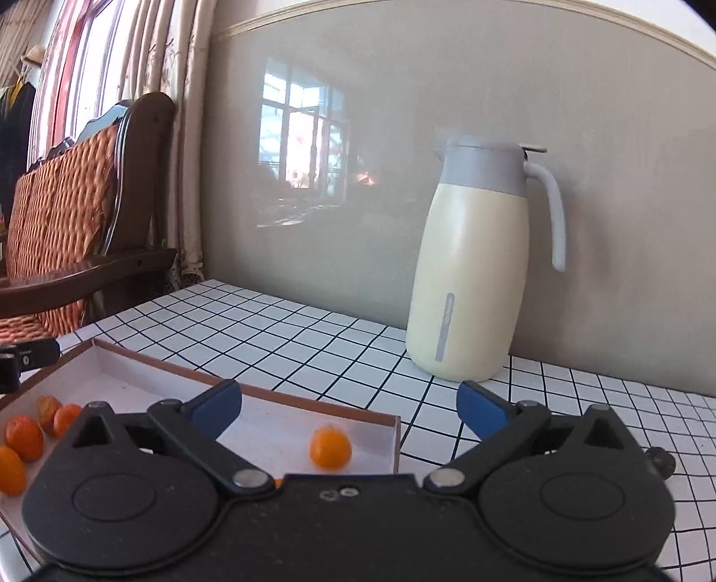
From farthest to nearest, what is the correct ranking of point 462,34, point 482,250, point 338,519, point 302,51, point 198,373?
1. point 302,51
2. point 462,34
3. point 482,250
4. point 198,373
5. point 338,519

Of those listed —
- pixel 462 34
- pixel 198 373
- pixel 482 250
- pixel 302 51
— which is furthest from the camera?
pixel 302 51

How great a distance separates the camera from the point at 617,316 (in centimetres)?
38.2

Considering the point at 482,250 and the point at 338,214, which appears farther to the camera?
the point at 338,214

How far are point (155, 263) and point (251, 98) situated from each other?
375mm

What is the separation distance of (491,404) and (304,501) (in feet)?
0.243

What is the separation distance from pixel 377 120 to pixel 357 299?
0.974 ft

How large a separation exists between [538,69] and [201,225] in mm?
713

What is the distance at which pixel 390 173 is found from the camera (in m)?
0.480

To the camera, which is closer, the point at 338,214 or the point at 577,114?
the point at 577,114

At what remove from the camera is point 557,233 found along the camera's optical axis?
296mm

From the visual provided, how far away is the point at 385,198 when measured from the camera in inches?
19.55

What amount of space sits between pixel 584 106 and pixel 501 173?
22.6 cm

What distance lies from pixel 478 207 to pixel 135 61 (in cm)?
86.4

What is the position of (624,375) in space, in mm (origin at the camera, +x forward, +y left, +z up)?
(393, -432, -113)

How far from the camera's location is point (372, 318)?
55.9cm

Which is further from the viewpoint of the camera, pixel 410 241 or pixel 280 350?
pixel 410 241

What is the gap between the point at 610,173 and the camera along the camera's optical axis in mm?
336

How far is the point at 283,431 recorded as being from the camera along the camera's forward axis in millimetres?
259

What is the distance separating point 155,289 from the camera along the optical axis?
624 millimetres

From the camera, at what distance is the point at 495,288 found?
330mm

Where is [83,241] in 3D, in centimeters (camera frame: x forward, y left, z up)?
(52.3, 56.6, 13.2)

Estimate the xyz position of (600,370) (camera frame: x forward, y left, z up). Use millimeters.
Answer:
(411, -389, -104)
